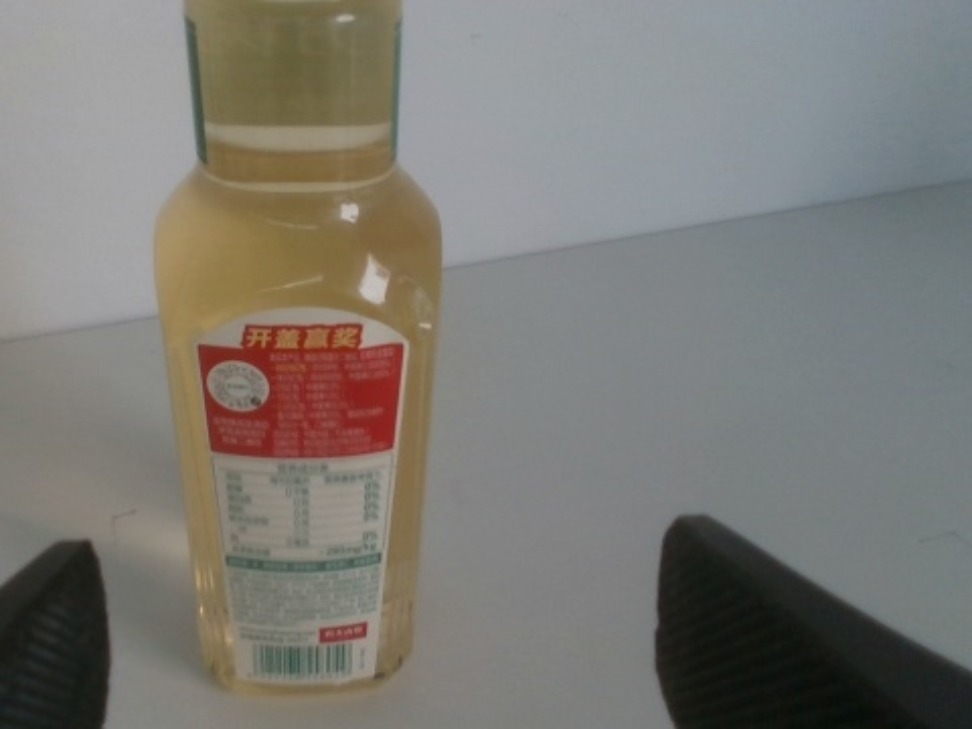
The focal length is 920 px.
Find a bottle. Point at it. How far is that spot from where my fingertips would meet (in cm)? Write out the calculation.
Where the fingertips would meet: pixel (386, 603), depth ≈ 11.9 cm
Bottle: pixel (296, 231), depth ≈ 18.9 cm
Ahead = object depth - fingertip depth = 18.9 - 11.9 = 7.0 cm
Right of the fingertips ≈ -1.6 cm
Down from the fingertips ≈ -5.9 cm
Straight-line distance = sqrt(ahead^2 + right^2 + down^2) = sqrt(7.0^2 + (-1.6)^2 + (-5.9)^2) = 9.3 cm
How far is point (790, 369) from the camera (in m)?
0.401
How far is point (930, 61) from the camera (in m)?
0.497
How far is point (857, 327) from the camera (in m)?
0.432
